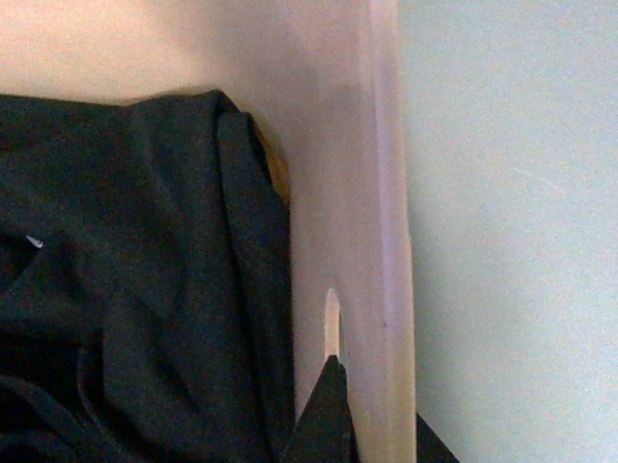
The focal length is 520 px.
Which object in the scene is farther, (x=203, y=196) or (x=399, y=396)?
(x=203, y=196)

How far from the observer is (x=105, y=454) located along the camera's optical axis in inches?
8.01

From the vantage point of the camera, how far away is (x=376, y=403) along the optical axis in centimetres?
7.1

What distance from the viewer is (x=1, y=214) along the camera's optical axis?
0.209 m

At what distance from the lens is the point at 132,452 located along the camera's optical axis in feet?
0.618

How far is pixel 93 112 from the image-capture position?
0.214 metres

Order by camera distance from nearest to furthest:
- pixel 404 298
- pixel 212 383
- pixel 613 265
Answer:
pixel 404 298 < pixel 212 383 < pixel 613 265

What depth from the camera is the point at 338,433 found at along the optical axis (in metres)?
0.073

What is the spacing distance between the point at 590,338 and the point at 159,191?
0.255 m

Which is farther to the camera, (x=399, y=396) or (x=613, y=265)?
(x=613, y=265)

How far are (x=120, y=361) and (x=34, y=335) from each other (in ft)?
0.163

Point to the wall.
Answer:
(378, 130)

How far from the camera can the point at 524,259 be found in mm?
311

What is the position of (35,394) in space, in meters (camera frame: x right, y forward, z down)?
(-0.112, 0.203, 0.067)

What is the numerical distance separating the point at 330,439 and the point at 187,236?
0.131 meters

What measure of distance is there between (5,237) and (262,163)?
120 mm

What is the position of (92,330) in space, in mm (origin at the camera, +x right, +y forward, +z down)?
(-90, 209, 41)

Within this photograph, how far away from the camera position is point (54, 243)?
0.664 ft
